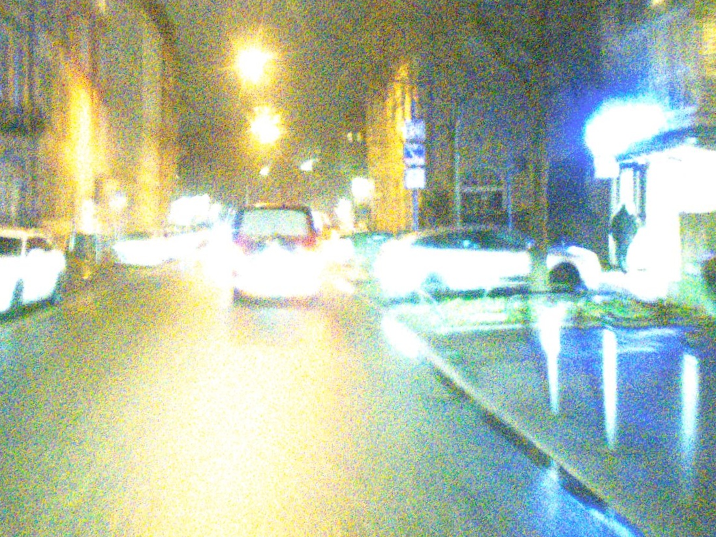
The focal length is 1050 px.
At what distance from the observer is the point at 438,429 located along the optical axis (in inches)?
332

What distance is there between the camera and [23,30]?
36835 millimetres

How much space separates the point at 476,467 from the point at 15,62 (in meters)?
31.9

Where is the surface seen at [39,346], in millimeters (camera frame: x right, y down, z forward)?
(-4293, 1002, 14037)

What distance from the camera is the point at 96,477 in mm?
6568

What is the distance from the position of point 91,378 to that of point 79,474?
4437 mm

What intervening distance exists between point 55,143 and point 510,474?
37.9 m

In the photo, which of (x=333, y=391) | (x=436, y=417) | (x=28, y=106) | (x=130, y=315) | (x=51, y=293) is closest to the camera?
(x=436, y=417)

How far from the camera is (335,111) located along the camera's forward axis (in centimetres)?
2594

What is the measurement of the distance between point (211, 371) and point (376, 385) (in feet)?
6.20

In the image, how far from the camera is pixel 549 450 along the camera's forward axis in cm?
781

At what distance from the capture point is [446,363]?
1251cm

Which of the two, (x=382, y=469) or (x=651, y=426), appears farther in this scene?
(x=651, y=426)

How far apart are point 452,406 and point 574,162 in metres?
34.6

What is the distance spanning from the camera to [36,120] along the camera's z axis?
111 ft

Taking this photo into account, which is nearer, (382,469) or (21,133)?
(382,469)

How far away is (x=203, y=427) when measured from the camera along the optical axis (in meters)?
8.19

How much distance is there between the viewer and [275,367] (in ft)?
39.1

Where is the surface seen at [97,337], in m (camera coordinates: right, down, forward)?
(-3.76, 0.95, 15.10)

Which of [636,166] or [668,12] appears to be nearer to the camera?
[668,12]

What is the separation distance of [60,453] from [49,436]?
54 cm

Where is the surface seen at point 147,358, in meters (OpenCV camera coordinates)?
(-2.51, 1.03, 12.53)

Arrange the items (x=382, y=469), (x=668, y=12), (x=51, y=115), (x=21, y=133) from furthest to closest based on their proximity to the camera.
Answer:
1. (x=51, y=115)
2. (x=21, y=133)
3. (x=668, y=12)
4. (x=382, y=469)
